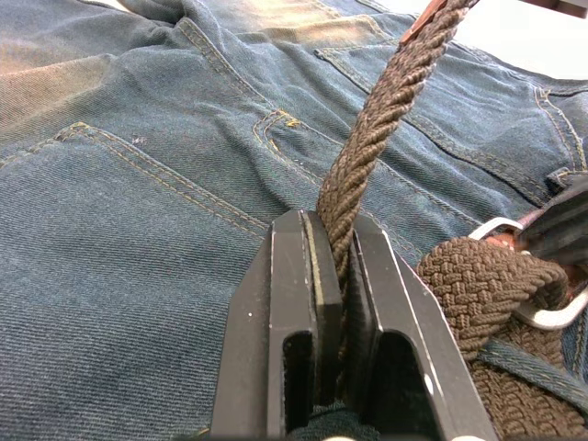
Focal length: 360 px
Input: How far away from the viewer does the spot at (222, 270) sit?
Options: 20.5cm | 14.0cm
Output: 14.0cm
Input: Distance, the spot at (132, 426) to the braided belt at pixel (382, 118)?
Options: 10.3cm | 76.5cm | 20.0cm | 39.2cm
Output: 10.3cm
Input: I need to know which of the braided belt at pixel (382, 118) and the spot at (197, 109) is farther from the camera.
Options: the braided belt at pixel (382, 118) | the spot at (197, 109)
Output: the spot at (197, 109)
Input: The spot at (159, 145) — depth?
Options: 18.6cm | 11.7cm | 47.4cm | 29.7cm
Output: 18.6cm
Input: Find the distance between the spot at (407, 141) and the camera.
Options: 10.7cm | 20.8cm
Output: 20.8cm
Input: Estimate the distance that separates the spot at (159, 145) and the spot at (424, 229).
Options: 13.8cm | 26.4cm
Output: 13.8cm
